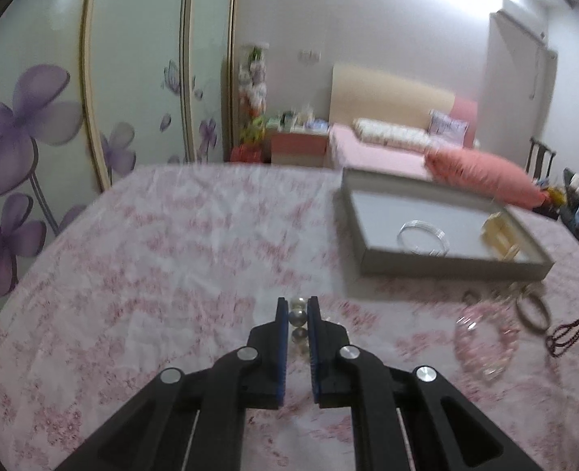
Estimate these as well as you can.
pixel (115, 93) z-depth (cm) = 67
distance between pixel (115, 93) and pixel (233, 50) (cm) = 147
pixel (417, 123) camera range (cm) = 190
lens-to-pixel (238, 144) distance (cm) = 211
range to pixel (331, 162) (cm) = 160
